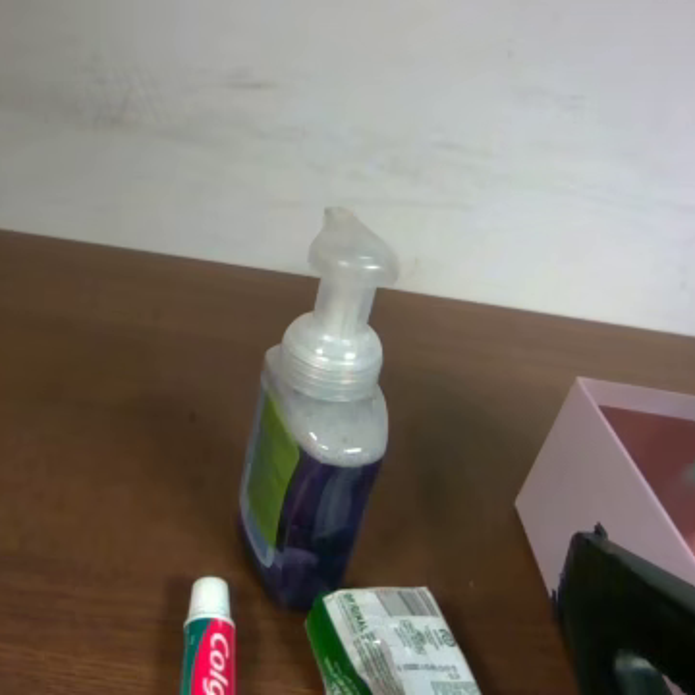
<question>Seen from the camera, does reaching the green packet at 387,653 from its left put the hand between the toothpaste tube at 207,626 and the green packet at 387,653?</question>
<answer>yes</answer>
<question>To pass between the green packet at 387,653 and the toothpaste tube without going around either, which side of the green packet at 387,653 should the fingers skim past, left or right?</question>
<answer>left</answer>
